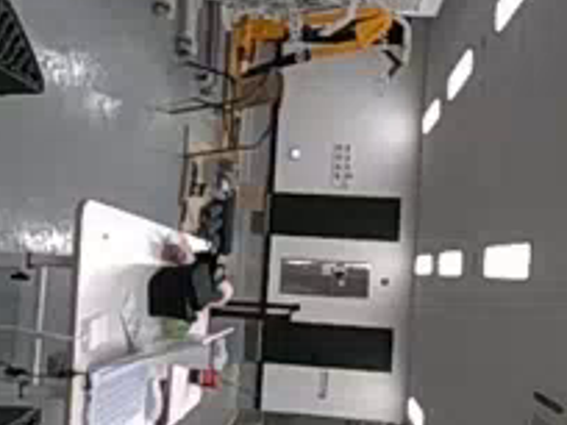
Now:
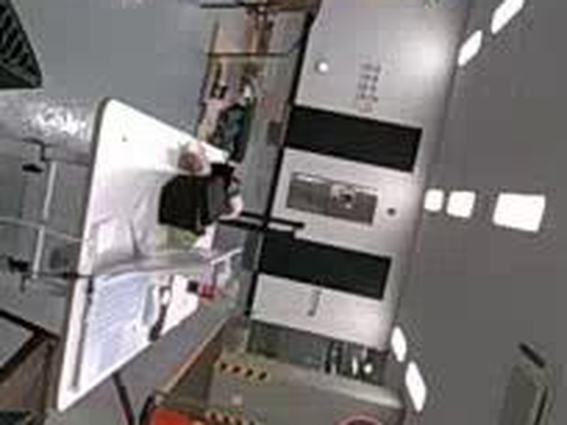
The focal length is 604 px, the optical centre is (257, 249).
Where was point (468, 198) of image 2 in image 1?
[456, 257]
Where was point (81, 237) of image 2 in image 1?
[74, 334]
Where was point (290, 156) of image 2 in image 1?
[277, 243]
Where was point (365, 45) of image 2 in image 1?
[332, 128]
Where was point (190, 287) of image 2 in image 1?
[191, 377]
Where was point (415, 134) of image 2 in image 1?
[394, 204]
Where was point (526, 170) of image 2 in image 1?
[503, 222]
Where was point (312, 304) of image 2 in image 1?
[321, 386]
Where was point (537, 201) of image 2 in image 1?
[523, 248]
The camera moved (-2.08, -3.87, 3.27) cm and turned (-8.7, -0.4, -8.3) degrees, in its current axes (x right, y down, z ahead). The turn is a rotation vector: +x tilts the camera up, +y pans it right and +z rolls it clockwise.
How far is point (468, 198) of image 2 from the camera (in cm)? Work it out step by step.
Same point in image 1: (456, 257)
Lens distortion: small
Without the rotation = (456, 257) rotated by (8.7, 0.4, 8.3) degrees = (465, 194)
Disparity in y = 194 - 198 = -4 px, too small to triangulate
Estimated depth ≈ 676.5 cm
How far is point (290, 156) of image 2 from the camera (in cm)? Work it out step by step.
Same point in image 1: (277, 243)
Lens distortion: small
Without the rotation = (277, 243) rotated by (8.7, 0.4, 8.3) degrees = (289, 154)
Disparity in y = 154 - 156 = -2 px, too small to triangulate
Estimated depth ≈ 909.9 cm
